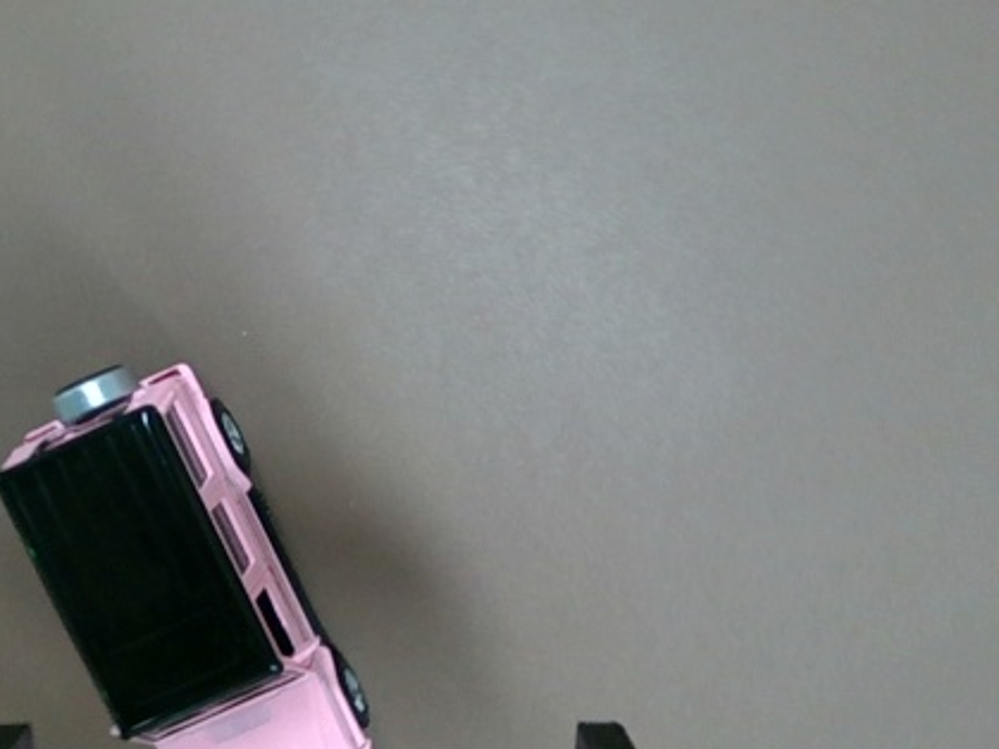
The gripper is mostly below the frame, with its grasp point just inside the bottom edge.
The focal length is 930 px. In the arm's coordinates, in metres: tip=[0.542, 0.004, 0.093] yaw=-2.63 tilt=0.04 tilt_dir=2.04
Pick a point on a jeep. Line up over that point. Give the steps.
Jeep: at (189, 595)
Where the gripper would land: (330, 562)
Gap right in the image ~ -0.031 m
Gap up in the image ~ 0.007 m (measured parallel to the ground, though from here the point appears below the landing spot)
Image right, in the arm's axes = (cos(yaw), sin(yaw)) = (cos(-2.63), sin(-2.63)) = (-0.872, -0.490)
Image up, in the arm's axes = (-sin(yaw), cos(yaw)) = (0.490, -0.872)
Move = gap right * image right + gap up * image up = -0.031 * (-0.872, -0.490) + 0.007 * (0.490, -0.872) = (0.030, 0.009) m
Goal = tip + move = (0.542, 0.004) + (0.030, 0.009) = (0.572, 0.013) m
Distance to move = sqrt(0.030**2 + 0.009**2) = 0.031 m
Lined up already (within 0.02 m)? 0.031 >= 0.02, so no
